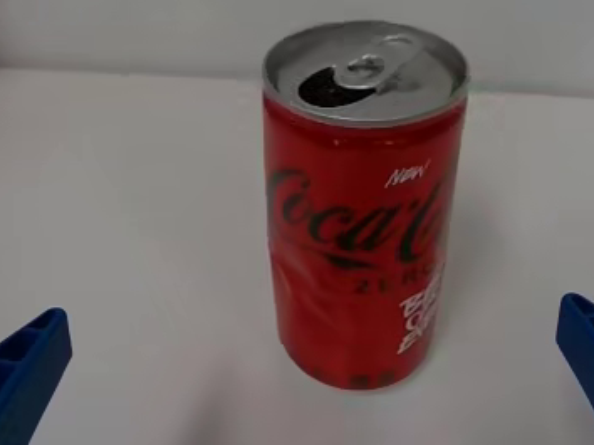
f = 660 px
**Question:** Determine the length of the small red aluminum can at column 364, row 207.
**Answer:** 111 millimetres

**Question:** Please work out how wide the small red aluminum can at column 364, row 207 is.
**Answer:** 49 millimetres

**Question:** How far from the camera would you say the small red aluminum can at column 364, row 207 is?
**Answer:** 159 millimetres

